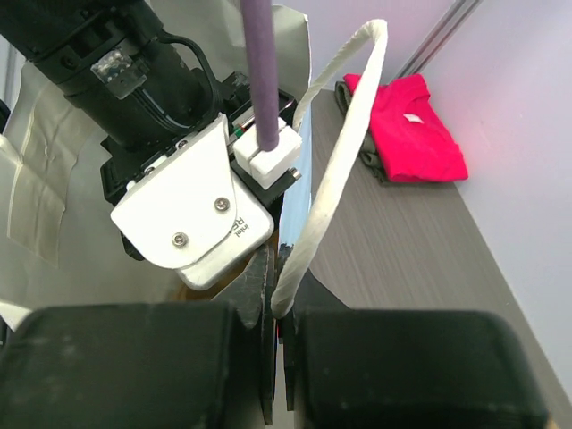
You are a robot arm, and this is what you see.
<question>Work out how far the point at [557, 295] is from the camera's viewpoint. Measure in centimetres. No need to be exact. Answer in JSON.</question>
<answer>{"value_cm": 57}</answer>
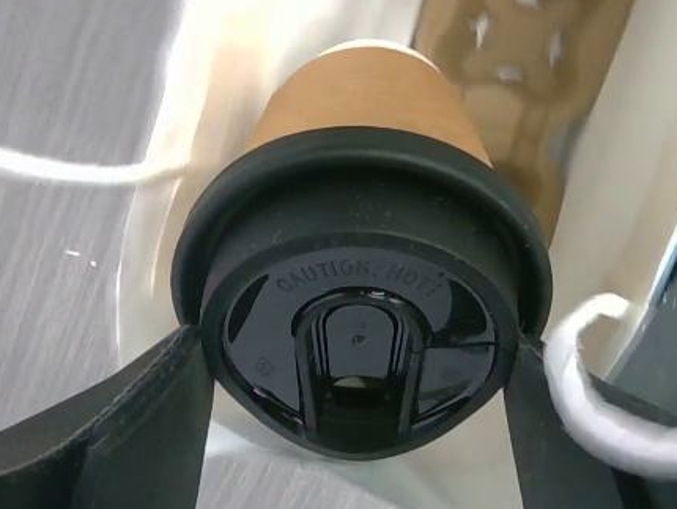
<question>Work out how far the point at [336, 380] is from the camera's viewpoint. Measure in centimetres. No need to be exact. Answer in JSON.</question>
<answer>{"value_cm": 15}</answer>
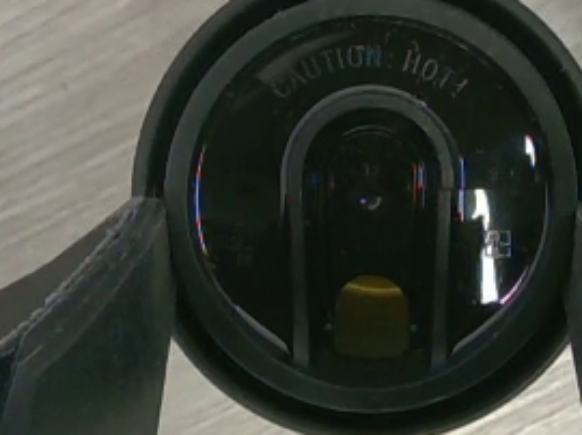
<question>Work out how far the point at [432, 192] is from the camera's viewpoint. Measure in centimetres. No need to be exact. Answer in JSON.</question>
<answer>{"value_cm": 13}</answer>
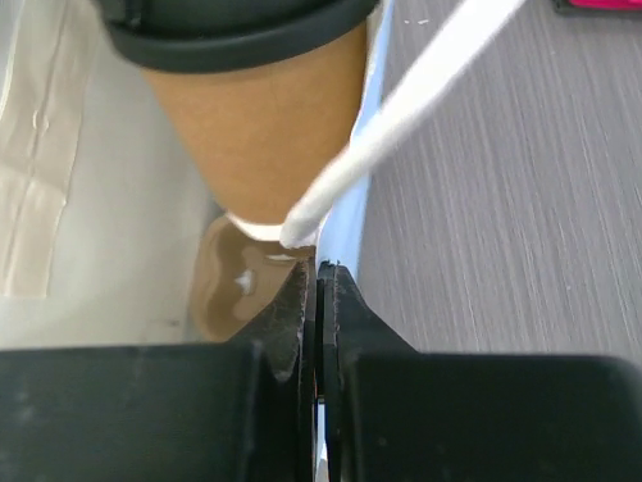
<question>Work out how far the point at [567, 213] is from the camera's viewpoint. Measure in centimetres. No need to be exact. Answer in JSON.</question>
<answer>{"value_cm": 48}</answer>
